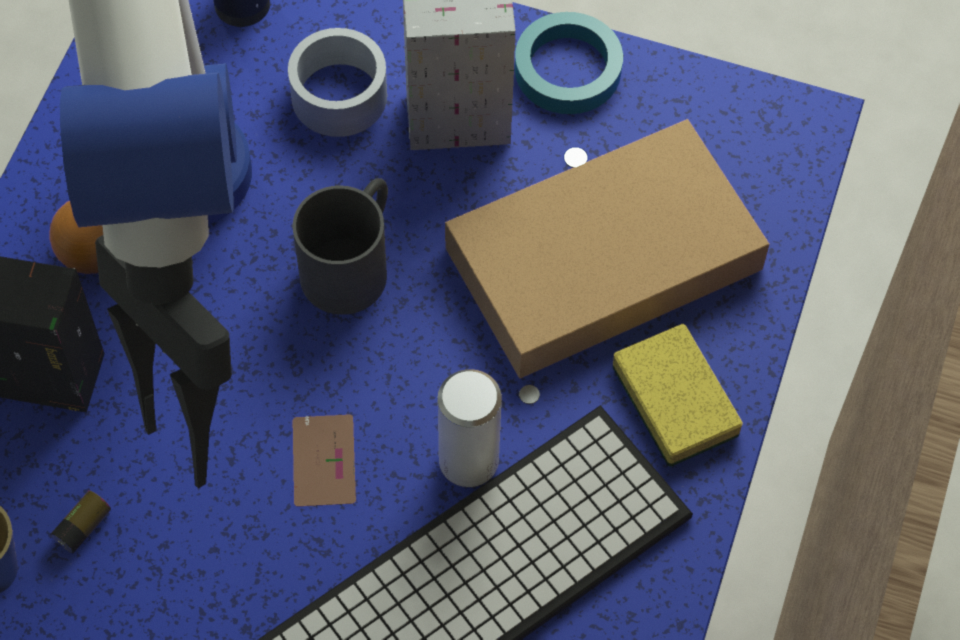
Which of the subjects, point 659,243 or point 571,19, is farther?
point 571,19

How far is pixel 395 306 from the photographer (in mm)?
1885

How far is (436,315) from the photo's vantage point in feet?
6.17

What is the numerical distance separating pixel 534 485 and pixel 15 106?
1387mm

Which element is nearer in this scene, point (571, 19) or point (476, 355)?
point (476, 355)

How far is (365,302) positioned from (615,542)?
0.32 meters

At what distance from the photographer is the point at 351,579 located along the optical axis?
5.726ft

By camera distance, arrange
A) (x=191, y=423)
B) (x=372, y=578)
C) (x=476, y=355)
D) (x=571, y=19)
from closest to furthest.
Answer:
(x=191, y=423) → (x=372, y=578) → (x=476, y=355) → (x=571, y=19)

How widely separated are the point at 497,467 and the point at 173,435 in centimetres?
29.0

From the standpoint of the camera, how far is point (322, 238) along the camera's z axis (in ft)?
6.24

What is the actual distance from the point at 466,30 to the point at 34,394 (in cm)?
50.1

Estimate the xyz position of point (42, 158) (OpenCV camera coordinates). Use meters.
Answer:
(-0.418, -0.154, 1.956)

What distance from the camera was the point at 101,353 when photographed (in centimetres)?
184.7

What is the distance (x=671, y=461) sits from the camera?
5.911ft

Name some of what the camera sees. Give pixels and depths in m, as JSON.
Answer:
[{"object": "box", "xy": [459, 72], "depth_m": 1.855}]

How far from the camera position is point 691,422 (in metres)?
1.80

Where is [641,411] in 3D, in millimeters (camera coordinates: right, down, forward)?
(144, 81, 1823)

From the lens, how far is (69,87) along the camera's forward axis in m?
1.29
